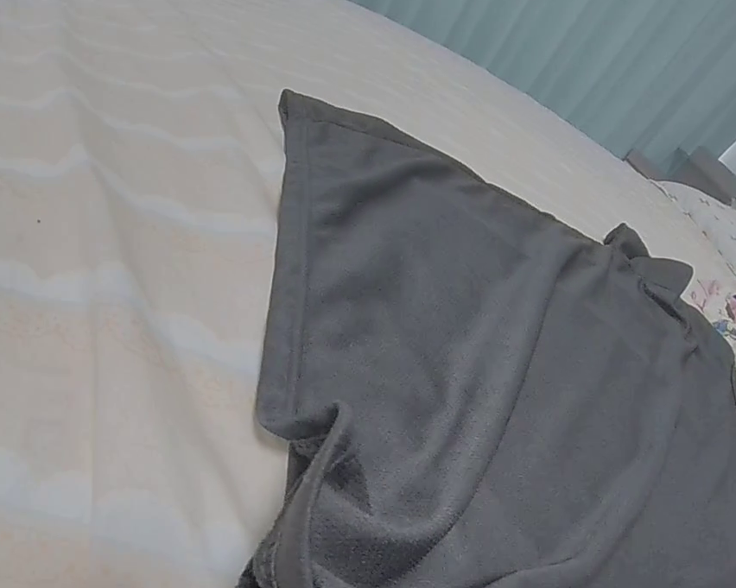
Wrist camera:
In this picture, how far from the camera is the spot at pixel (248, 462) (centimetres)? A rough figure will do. 14 cm
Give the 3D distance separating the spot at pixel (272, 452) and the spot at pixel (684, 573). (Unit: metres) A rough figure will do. 0.25 m
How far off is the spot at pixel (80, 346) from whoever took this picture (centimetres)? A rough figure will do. 14 cm
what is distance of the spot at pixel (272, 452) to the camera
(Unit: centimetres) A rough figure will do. 14 cm
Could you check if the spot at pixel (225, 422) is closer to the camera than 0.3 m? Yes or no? yes
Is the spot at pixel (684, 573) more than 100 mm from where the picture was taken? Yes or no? yes
